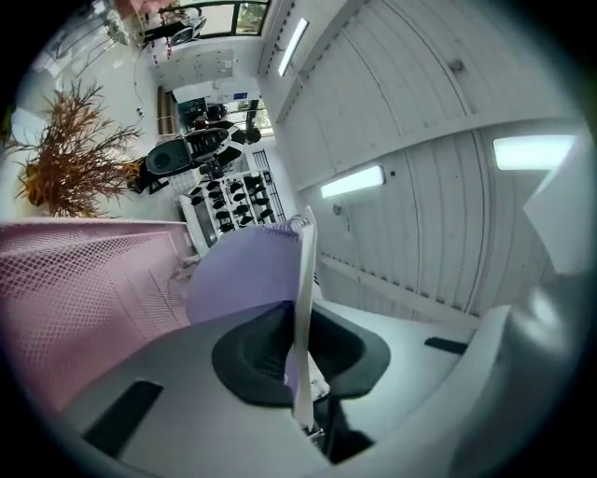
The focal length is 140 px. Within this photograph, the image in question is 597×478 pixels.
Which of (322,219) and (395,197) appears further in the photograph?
(322,219)

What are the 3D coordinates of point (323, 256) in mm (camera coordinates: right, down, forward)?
(717, 579, 3738)

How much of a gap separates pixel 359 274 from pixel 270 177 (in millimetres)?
2655

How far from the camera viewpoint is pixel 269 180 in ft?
9.343

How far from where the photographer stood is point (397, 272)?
1.776 metres

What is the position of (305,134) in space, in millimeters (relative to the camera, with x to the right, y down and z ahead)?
(181, -2040, 2521)

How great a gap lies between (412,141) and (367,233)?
1480 mm

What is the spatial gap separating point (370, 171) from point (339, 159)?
93.9cm

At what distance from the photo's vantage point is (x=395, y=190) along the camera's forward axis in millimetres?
1450

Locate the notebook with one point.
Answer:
[242,274]

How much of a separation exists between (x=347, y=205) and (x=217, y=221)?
2.389m

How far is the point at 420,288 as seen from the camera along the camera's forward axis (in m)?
1.474

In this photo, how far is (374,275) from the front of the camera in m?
2.248

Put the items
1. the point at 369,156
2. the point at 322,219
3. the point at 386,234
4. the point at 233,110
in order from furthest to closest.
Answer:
1. the point at 233,110
2. the point at 322,219
3. the point at 386,234
4. the point at 369,156

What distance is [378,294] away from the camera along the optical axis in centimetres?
228.7

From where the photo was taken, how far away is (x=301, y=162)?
3071mm

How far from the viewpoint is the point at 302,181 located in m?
3.381

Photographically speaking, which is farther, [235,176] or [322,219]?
[322,219]
